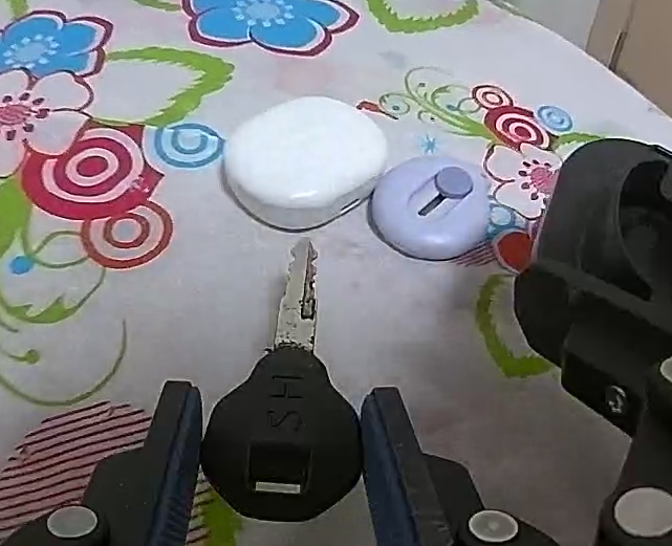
Prompt: Depth check: which is nearer the camera, the white rounded case at pixel 305,161 or the spot at 101,538?
Response: The spot at 101,538

Prompt: What's the camera depth reading for the small lilac round case at pixel 431,209 (inches)?
Response: 8.2 in

Prompt: Depth-wise, which is further back, the key at pixel 284,442 or the spot at 89,41?
Response: The spot at 89,41

Prompt: Guess how far the spot at 662,128 is from the lens. Use inches.
Response: 10.4 in

Prompt: Tell me the distance from the viewpoint to the spot at 606,127. Use inches.
Response: 10.2 in

